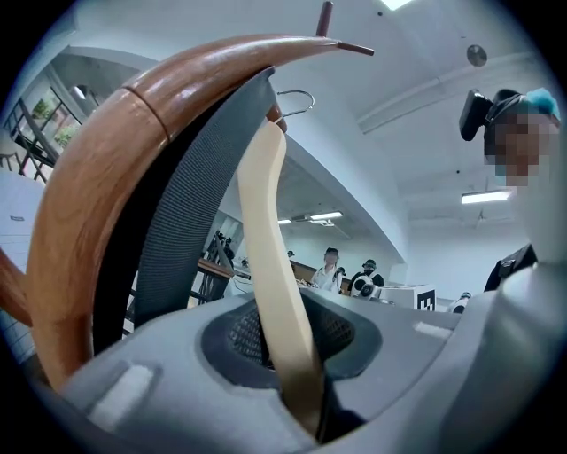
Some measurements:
Find the distance between point <302, 259> and the camera. Reply in plain English.
=> Point <302, 259> is at a depth of 16.7ft.
For point <341, 119> and point <213, 288>, how much farther from the camera is the first? Reply in plain English.
=> Relative to point <213, 288>, point <341, 119> is further back by 2.3ft.
Which of point <306, 189> and point <334, 138> is the camera farther from? Reply in plain English.
=> Comparing point <306, 189> with point <334, 138>, the object at greater depth is point <306, 189>.
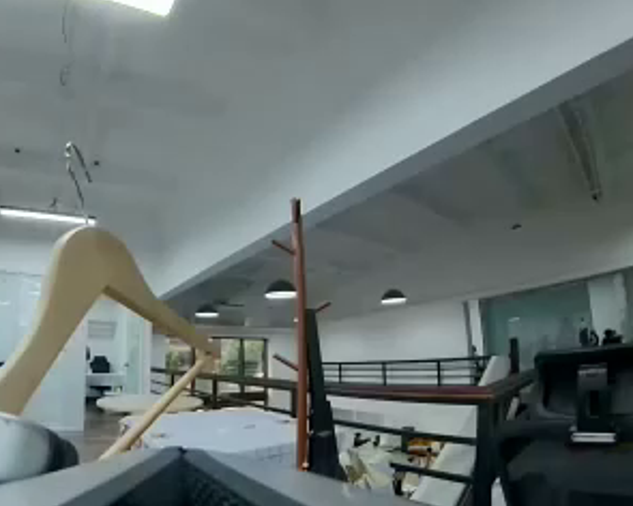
Find the distance between the slim brown coat rack pole seen at <301, 331> and the camera. Reply in plain English.
=> The slim brown coat rack pole seen at <301, 331> is at a depth of 3.4ft.
Which of point <430, 232> and point <219, 414> is the camera farther from? Reply in plain English.
=> Comparing point <430, 232> with point <219, 414>, the object at greater depth is point <430, 232>.
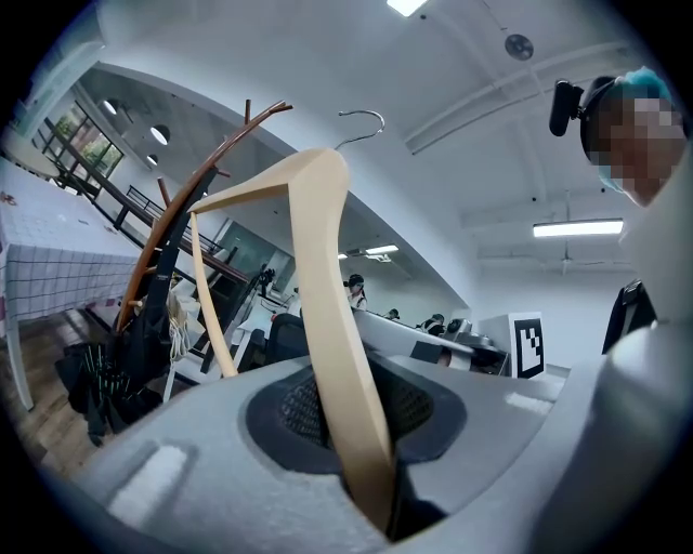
Find the distance between the metal hook seen at <363, 124> and the camera. Reply in plain English.
=> The metal hook seen at <363, 124> is at a depth of 5.2ft.
Which of point <388, 302> and point <418, 343> is the camera farther from? Reply in plain English.
=> Comparing point <388, 302> with point <418, 343>, the object at greater depth is point <388, 302>.
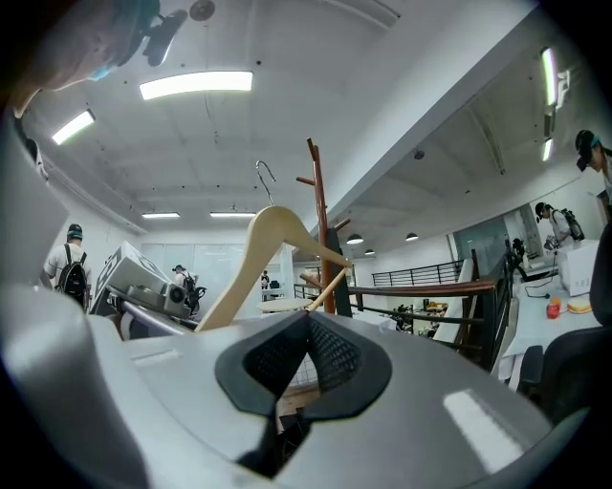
Find the distance between point <245, 285> and the camera. Reply in plain English.
=> Point <245, 285> is at a depth of 0.4ft.
Which of the coat rack seen at <321, 206> and point <232, 191> is the camera farther from? Reply in plain English.
=> Comparing the coat rack seen at <321, 206> with point <232, 191>, the object at greater depth is point <232, 191>.
